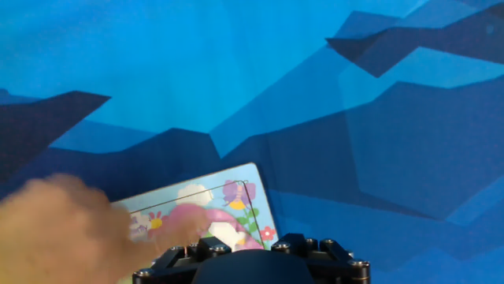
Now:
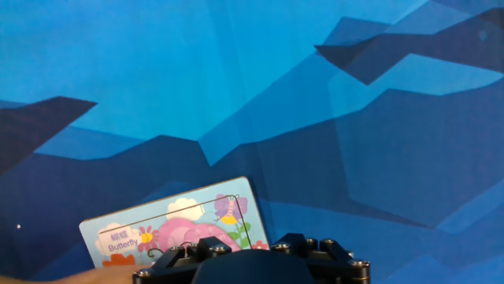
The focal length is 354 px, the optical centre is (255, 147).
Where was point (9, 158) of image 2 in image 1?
[23, 149]
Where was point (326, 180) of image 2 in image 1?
[335, 172]
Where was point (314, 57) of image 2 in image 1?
[325, 50]
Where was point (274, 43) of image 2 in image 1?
[285, 36]
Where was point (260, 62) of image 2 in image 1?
[271, 55]
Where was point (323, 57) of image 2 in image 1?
[334, 50]
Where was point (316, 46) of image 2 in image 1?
[327, 39]
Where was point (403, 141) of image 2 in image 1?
[412, 134]
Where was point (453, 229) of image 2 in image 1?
[460, 221]
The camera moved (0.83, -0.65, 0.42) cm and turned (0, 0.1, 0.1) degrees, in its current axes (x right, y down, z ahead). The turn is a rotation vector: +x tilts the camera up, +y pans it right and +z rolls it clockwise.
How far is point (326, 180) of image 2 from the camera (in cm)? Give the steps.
In image 1: (335, 172)
Lens distortion: small
Corrected for the turn = (335, 172) rotated by (0, -0.1, -0.1) degrees = (334, 172)
Parallax in x = 334 - 326 = 8 px, too small to triangulate
Depth ~ 30.1 cm
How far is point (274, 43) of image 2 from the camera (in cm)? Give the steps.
In image 1: (285, 36)
Lens distortion: small
Corrected for the turn = (285, 36) rotated by (0, -0.1, -0.1) degrees = (284, 36)
Parallax in x = 284 - 274 = 10 px
Pixels from centre = 284 - 255 = 29 px
Depth = (focal length * move right - pixels from centre * move ahead) / parallax = (354 * 0.83 - 29 * 0.42) / 10 = (293.82 - 12.18) / 10 = 281.64 / 10 = 28.2 cm
